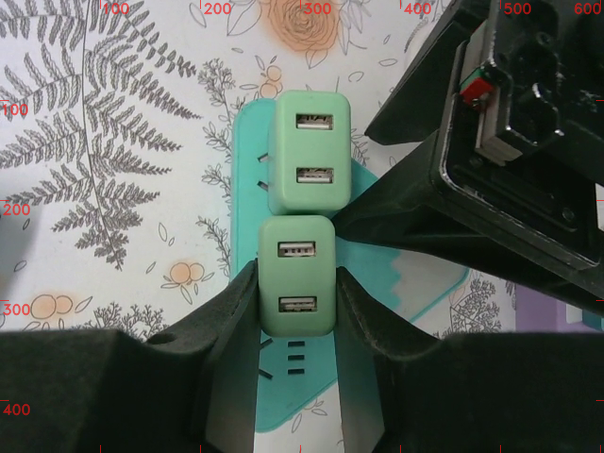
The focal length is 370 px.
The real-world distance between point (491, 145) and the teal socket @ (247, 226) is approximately 0.117 meters.
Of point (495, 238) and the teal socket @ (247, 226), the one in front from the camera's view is point (495, 238).
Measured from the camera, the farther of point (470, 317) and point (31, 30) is point (470, 317).
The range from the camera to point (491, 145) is 0.089 meters.
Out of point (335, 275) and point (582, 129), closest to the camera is point (582, 129).
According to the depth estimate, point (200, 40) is 0.186 meters from the camera.
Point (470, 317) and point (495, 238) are 0.174 meters apart.
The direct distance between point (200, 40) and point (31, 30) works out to 0.072 meters.
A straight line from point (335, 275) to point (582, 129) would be 0.079 meters long.
